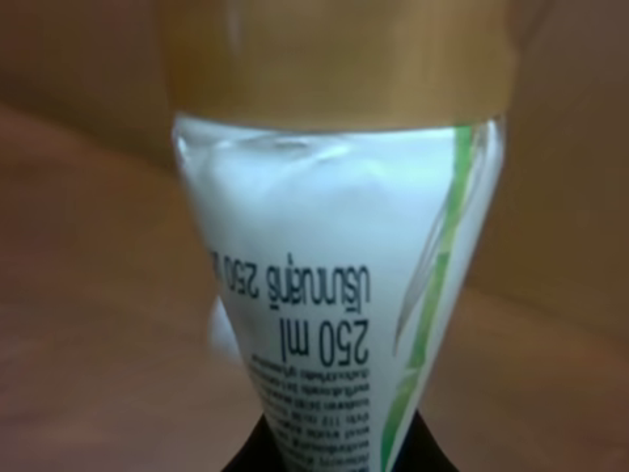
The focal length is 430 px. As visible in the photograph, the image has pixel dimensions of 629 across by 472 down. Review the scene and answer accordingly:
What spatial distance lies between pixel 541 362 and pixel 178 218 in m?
0.396

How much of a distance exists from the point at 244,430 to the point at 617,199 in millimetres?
366

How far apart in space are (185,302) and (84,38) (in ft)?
0.923

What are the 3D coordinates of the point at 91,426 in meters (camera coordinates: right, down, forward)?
(-0.164, 0.141, 0.328)

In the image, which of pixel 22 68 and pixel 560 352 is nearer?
pixel 560 352

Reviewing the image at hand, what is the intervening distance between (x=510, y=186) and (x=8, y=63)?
564mm

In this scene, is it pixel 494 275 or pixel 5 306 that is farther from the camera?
pixel 494 275

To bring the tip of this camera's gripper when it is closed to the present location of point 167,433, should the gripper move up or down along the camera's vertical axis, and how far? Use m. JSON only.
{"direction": "down", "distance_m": 0.115}

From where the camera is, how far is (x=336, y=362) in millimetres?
62

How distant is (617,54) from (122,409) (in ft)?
1.439

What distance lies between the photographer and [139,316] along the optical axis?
38.3 centimetres

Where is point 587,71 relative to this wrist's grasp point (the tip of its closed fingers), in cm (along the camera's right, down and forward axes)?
(18.5, -15.0, 18.7)

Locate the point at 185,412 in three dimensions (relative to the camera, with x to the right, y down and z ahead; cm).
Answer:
(-10.0, 13.8, 34.1)

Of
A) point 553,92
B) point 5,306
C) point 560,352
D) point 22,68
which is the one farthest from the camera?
point 22,68

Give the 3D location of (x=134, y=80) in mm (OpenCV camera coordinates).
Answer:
(-185, -161, 453)

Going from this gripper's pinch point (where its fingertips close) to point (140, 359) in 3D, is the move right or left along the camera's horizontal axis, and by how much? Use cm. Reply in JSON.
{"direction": "left", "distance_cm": 14.9}

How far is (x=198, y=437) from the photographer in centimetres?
33.2

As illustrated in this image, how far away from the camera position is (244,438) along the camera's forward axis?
0.336 m

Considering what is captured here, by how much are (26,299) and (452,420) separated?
379 mm

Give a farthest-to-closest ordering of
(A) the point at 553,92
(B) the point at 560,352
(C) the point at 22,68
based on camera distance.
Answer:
(C) the point at 22,68 > (B) the point at 560,352 > (A) the point at 553,92

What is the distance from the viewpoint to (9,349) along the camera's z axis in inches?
13.90

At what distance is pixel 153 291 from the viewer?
399 millimetres

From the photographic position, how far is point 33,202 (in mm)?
439

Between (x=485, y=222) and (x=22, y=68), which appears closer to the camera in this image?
(x=485, y=222)

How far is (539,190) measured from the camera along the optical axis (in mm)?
367

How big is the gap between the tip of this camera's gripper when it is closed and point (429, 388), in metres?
0.315

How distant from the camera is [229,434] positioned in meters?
0.335
